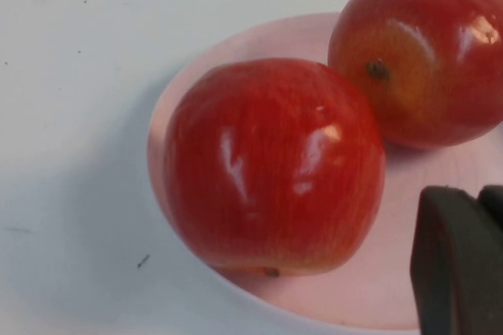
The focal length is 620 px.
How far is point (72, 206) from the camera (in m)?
0.273
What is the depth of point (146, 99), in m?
0.323
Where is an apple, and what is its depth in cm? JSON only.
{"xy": [275, 157], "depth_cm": 19.1}
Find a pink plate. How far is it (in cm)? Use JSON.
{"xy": [366, 293], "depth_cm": 23.7}
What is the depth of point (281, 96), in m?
0.197
